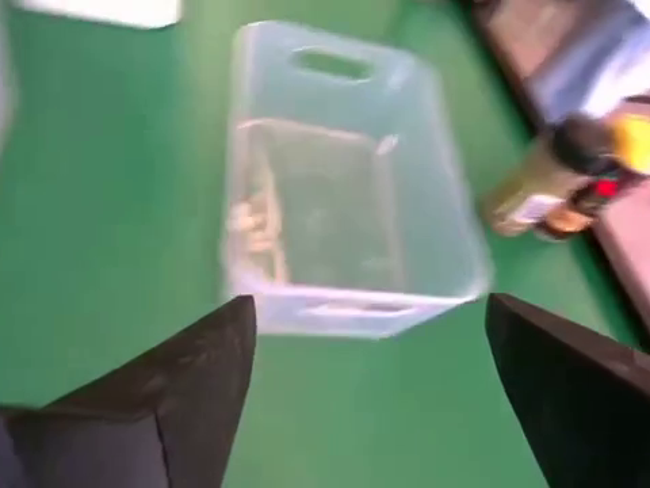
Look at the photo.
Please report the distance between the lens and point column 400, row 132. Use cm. It's roughly 35.6 centimetres from the lens.
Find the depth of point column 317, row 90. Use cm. That's 33.3 centimetres.
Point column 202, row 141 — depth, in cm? It's 33.2 centimetres away.
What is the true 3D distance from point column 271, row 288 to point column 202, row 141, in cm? Best guess: 17.4 centimetres.
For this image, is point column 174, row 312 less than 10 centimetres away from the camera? Nope.
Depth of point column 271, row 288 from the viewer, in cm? Roughly 20.5 centimetres from the viewpoint.
